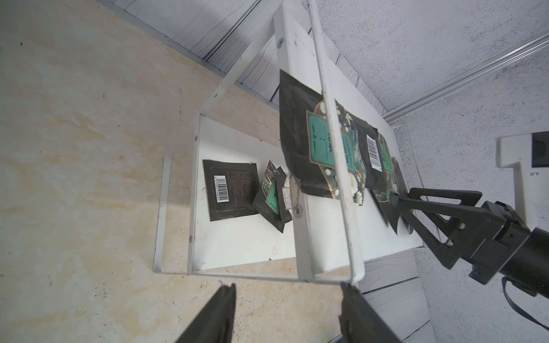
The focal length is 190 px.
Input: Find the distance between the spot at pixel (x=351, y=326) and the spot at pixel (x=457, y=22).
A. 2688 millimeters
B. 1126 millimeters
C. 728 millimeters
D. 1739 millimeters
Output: C.
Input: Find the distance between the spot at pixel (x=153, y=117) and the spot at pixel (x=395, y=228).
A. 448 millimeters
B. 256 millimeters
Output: A.
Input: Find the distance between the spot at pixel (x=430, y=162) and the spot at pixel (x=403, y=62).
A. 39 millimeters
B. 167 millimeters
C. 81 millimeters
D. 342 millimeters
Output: D.
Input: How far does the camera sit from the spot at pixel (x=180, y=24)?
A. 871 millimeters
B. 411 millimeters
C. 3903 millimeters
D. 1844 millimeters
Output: B.
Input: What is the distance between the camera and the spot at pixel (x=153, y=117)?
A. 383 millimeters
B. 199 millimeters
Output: A.
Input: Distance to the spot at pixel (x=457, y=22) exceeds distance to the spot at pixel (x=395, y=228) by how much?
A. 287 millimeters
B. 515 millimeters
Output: A.
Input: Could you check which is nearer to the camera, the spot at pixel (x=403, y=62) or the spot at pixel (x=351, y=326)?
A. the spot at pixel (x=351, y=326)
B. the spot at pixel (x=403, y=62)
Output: A.
